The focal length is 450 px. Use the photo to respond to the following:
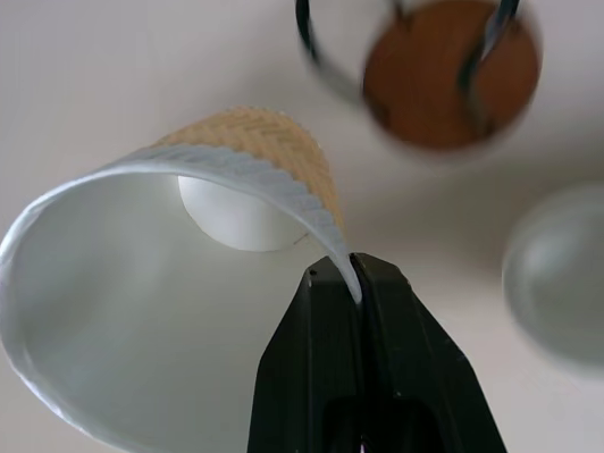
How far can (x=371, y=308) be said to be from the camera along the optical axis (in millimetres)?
71

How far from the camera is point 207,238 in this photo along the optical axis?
0.561 ft

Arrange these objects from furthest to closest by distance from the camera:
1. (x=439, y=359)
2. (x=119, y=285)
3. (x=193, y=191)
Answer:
(x=193, y=191) > (x=119, y=285) > (x=439, y=359)

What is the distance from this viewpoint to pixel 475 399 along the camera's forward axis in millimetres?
61

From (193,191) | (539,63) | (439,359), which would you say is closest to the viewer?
(439,359)

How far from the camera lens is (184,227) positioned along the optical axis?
0.540 feet

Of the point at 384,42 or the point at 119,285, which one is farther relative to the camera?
the point at 384,42

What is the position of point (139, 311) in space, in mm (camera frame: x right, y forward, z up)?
(-47, 127, -25)

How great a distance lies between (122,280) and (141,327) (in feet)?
0.047

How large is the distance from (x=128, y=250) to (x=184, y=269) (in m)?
0.027

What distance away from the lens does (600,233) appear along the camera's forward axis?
0.794 ft

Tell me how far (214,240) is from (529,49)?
0.703ft

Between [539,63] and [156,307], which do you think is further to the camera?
[539,63]

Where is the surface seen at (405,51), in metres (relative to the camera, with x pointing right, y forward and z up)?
(0.066, 0.286, 0.111)

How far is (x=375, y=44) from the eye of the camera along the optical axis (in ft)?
0.963

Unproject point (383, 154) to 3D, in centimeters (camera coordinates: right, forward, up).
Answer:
(5.4, 30.1, 4.8)

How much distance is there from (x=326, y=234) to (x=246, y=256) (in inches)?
3.86

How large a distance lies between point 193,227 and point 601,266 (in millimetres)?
213

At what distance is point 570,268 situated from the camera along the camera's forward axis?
0.244 m

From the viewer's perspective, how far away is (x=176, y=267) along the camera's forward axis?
15.3cm

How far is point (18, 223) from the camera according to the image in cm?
7.1

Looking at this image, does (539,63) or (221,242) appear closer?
(221,242)
